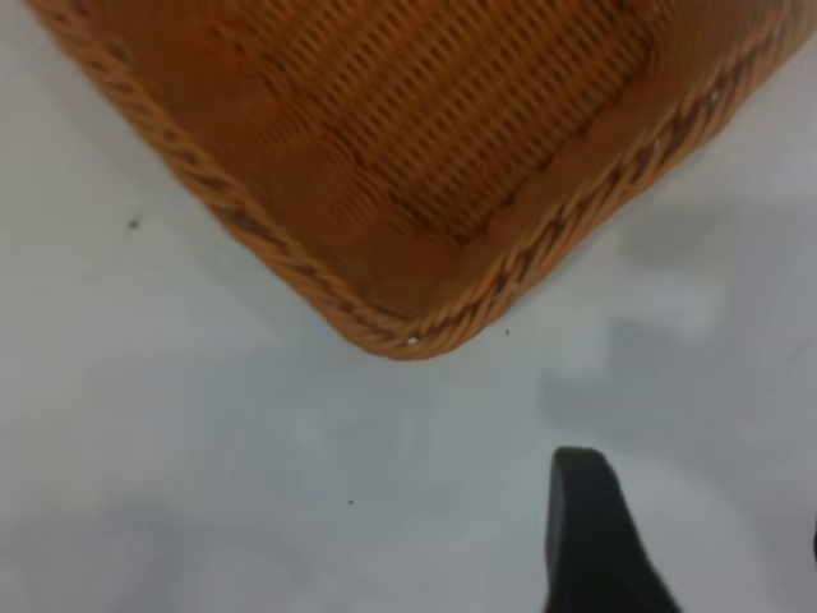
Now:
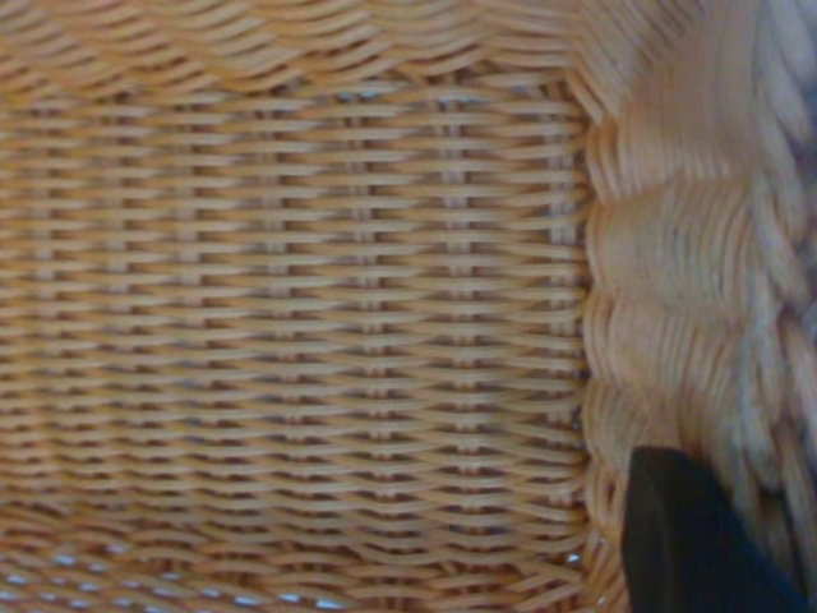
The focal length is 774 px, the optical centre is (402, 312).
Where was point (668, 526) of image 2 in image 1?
on the gripper
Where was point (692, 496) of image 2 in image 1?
on the gripper
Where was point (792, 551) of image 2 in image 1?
on the gripper
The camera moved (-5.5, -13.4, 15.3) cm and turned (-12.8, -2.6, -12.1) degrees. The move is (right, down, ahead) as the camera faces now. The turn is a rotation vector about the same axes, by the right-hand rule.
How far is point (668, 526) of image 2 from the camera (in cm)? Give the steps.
In image 1: it moves with the camera, so can't triangulate
Depth by eye ~ 10.0 cm
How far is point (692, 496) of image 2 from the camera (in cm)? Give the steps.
In image 1: it moves with the camera, so can't triangulate
Depth by eye ~ 10.7 cm
